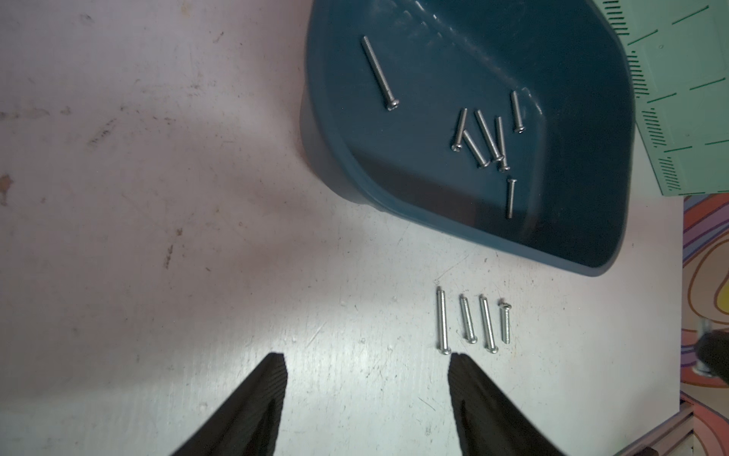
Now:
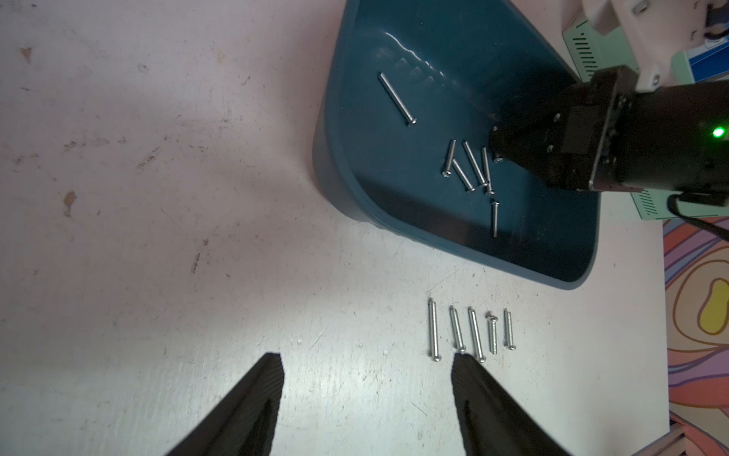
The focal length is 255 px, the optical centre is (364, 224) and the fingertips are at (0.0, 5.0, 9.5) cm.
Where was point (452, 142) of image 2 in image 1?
[463, 111]
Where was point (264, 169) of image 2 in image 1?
[245, 145]
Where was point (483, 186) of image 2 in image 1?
[496, 161]
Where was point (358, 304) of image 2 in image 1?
[360, 296]
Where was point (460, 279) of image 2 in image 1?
[471, 265]
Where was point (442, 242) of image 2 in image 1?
[451, 225]
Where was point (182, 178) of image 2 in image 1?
[146, 157]
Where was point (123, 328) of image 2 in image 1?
[85, 333]
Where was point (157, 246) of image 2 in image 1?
[121, 237]
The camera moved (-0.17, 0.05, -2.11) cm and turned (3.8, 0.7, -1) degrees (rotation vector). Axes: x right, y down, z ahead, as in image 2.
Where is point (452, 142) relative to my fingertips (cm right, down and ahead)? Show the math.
In image 1: (463, 111)
Lens distortion: small
With the camera's turn undone = (463, 111) rotated by (-3.8, -0.7, 1) degrees = (459, 133)
Disparity in y = 133 - 142 = -9 px, too small to triangulate
Depth by eye ≈ 22.4 cm
Right of the camera ≈ 7.7 cm
Down from the camera ≈ -6.7 cm
Offset = (right, down, depth) - fingertips = (7.7, -6.7, 22.4) - (0.0, 5.0, 9.5) = (7.7, -11.7, 12.9) cm
Between the fingers? no
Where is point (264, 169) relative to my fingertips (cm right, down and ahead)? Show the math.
In image 1: (245, 145)
Lens distortion: small
With the camera's turn undone = (245, 145) rotated by (-3.8, -0.7, 1) degrees = (245, 161)
Disparity in x = 245 - 264 = -19 px
Pixels from centre = 245 - 364 = -119 px
Depth = (focal length * move right - pixels from centre * move ahead) / disparity = (255 * (-0.17) - (-119) * (-2.11)) / (-19) = (-43.35 - 251.09) / (-19) = -294.44 / (-19) = 15.5 cm
Right of the camera ≈ -6.1 cm
Down from the camera ≈ -3.1 cm
Offset = (right, down, depth) - fingertips = (-6.1, -3.1, 15.5) - (0.0, 5.0, 9.5) = (-6.1, -8.1, 6.0) cm
Between the fingers? no
